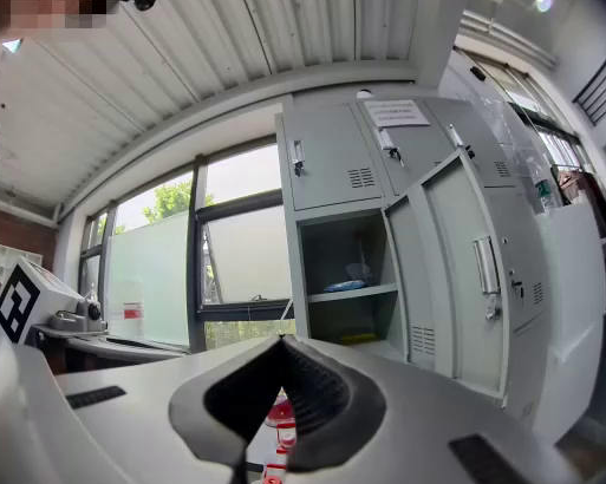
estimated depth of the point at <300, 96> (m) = 1.3
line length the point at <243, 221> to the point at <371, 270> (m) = 1.1
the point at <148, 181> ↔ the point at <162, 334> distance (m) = 1.7
